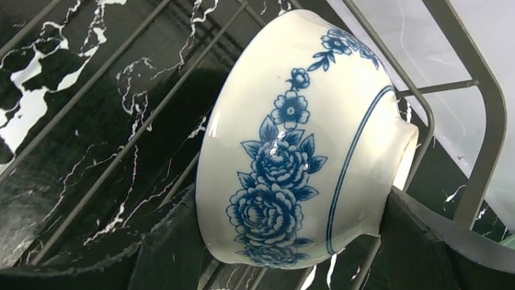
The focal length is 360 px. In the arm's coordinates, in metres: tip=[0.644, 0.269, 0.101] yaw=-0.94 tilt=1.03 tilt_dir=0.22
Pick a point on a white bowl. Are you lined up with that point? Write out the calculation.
White bowl: at (309, 145)
Spot straight below the gripper: (293, 191)
Offset right in the image ≈ -0.017 m, ignoring height (the point only appears right of the landing spot because of the viewpoint)
Offset up in the image ≈ 0.017 m
Image right, in the arm's axes = (cos(yaw), sin(yaw)) = (cos(-0.94), sin(-0.94)) = (0.590, -0.808)
Image up, in the arm's axes = (-sin(yaw), cos(yaw)) = (0.808, 0.590)
Move = offset right × image right + offset up × image up = -0.017 × (0.590, -0.808) + 0.017 × (0.808, 0.590) = (0.004, 0.024) m
Target = tip + move = (0.644, 0.269) + (0.004, 0.024) = (0.648, 0.293) m
Distance to move = √(0.004² + 0.024²) = 0.024 m
Lined up (within 0.02 m)? 0.024 ≥ 0.02, so no
